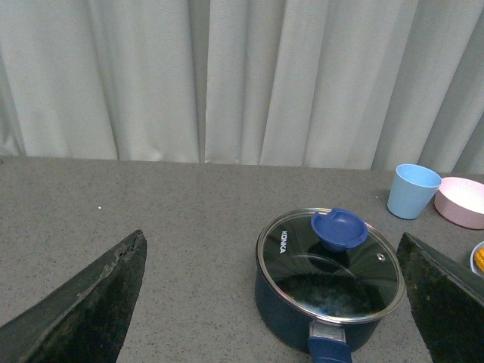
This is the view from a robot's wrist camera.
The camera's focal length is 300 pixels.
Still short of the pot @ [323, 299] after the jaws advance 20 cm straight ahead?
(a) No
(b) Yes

(a) No

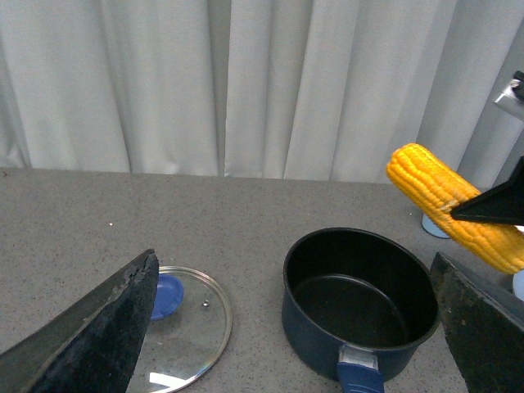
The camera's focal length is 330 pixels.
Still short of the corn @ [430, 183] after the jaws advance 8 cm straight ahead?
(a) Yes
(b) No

(a) Yes

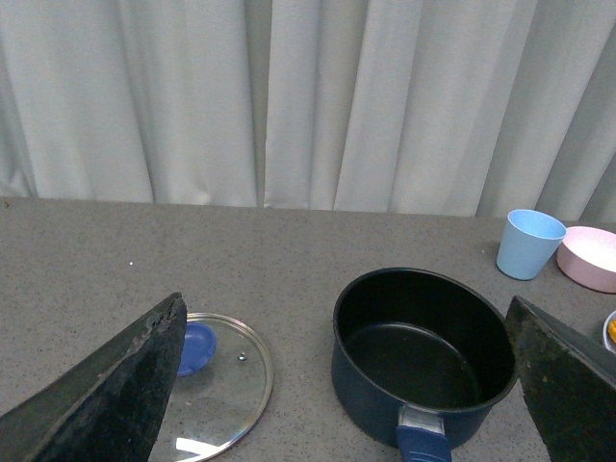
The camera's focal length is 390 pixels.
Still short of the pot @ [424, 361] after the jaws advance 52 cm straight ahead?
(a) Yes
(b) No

(b) No

